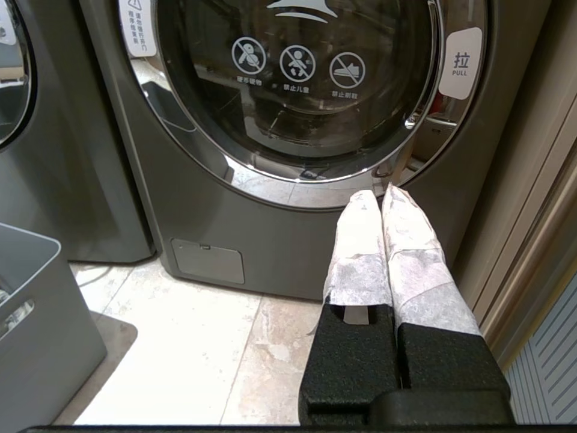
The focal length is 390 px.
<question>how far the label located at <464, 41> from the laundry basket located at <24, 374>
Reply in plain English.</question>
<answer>Roughly 823 mm.</answer>
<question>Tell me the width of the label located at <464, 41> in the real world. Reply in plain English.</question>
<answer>52 mm</answer>
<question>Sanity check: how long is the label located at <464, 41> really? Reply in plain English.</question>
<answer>I'd guess 95 mm.</answer>
